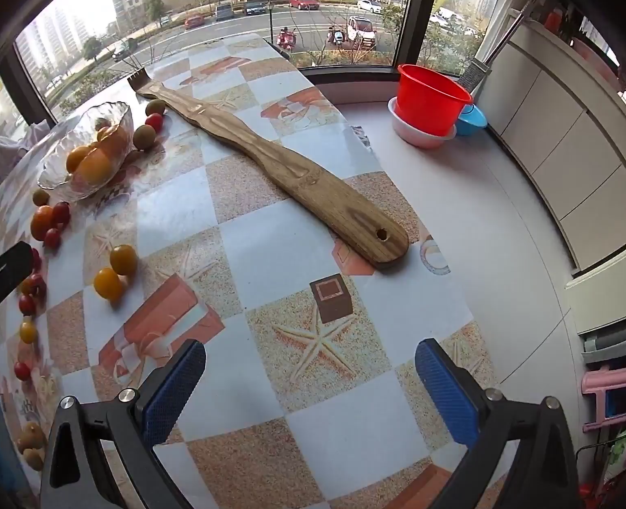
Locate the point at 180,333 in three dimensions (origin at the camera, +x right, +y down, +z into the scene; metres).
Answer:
(-0.080, 0.047, 0.131)

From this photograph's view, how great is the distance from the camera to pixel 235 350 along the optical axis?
129mm

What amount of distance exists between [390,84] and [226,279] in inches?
52.71

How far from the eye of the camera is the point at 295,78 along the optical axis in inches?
9.44

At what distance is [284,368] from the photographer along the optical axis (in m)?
0.126

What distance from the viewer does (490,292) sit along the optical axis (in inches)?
28.42

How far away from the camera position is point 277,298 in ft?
0.466

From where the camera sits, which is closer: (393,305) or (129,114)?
(393,305)

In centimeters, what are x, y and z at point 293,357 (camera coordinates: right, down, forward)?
(-1.1, 5.6, 12.9)

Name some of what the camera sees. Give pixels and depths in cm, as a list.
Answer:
- long wooden back scratcher (275, 167): 16.9 cm

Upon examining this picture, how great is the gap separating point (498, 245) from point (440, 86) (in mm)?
766

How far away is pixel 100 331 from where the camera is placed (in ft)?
0.412

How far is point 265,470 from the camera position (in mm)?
99

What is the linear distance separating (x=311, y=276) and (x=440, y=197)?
92.1 cm

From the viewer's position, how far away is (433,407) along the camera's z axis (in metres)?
0.112

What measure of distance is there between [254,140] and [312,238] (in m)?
0.096

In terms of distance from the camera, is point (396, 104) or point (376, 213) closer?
point (376, 213)
